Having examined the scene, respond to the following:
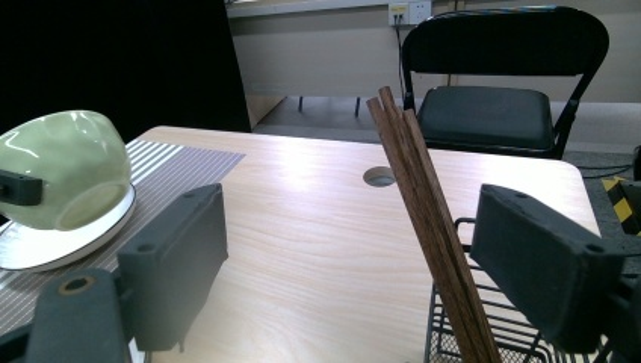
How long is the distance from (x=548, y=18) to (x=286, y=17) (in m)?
1.19

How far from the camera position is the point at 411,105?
103.8cm

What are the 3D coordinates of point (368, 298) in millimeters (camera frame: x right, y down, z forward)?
(48, 117, 325)

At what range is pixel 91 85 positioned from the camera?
4.256ft

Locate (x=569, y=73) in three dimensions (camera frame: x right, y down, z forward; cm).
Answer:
(60.1, -25.7, 78.3)

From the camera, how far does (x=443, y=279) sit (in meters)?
0.17

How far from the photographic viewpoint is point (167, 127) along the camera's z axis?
28.76 inches

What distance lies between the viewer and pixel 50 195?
267mm

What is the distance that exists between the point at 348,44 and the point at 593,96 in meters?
1.05

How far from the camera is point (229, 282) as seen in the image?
0.37 meters

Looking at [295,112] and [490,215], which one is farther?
[295,112]

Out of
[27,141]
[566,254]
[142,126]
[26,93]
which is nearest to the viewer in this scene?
[566,254]

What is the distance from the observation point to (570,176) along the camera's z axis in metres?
0.42

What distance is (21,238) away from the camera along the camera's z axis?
1.501 feet

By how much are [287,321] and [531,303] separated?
27.7 cm

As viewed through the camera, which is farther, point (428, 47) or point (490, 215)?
point (428, 47)

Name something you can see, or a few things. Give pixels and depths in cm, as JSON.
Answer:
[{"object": "small white plate", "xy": [44, 250], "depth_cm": 44.5}]

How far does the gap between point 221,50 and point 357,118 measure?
3.064ft
